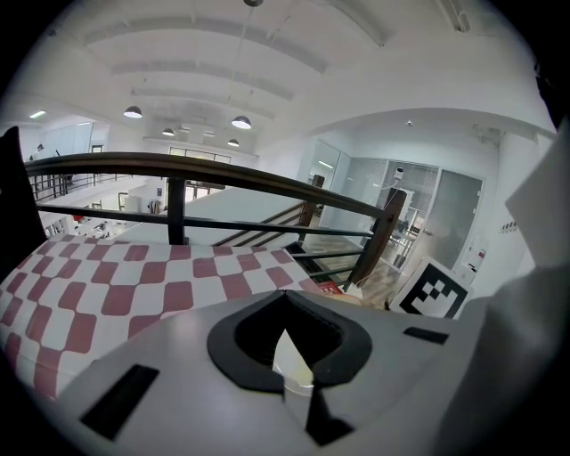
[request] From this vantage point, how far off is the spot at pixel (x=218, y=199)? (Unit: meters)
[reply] Depth: 1.669 meters.
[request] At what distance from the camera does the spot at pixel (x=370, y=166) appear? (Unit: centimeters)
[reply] Depth: 291.1 centimeters.
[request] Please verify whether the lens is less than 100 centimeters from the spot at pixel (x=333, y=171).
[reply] no
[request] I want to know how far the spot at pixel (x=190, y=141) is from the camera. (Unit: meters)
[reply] The spot at pixel (x=190, y=141) sits about 4.179 meters away.
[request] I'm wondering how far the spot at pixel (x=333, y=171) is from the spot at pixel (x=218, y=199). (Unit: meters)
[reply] Somewhere around 3.043 meters.
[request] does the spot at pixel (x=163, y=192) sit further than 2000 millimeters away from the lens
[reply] yes
